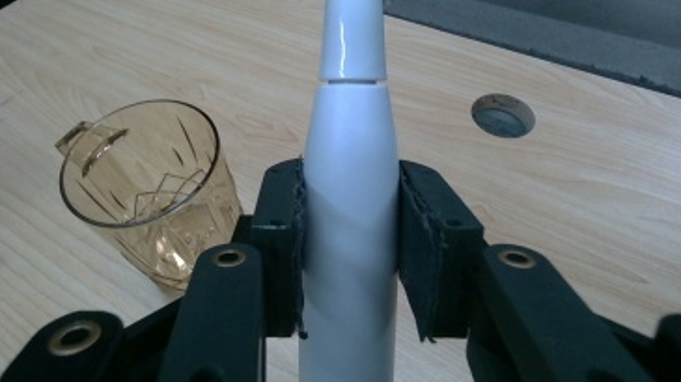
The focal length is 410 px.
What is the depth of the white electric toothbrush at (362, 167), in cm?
9.2
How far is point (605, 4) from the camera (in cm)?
139.6
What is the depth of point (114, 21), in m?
0.445
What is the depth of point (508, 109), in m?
0.337
